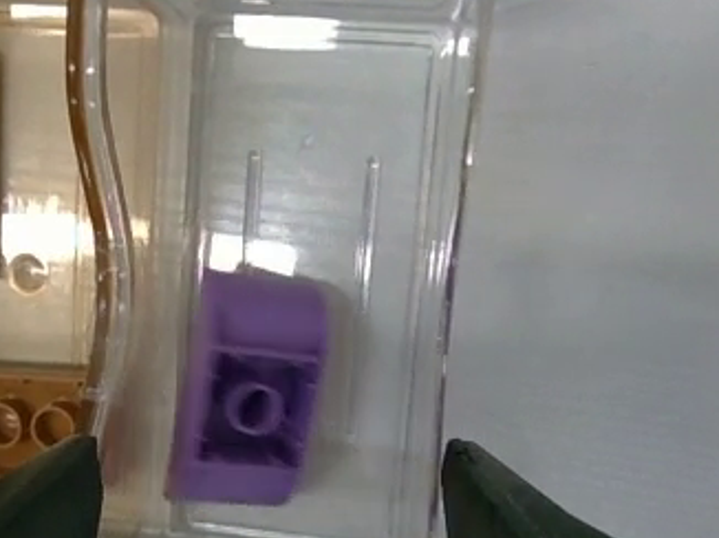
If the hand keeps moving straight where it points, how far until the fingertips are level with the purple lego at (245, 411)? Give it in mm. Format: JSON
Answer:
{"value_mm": 50}
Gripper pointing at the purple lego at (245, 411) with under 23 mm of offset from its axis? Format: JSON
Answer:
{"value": false}
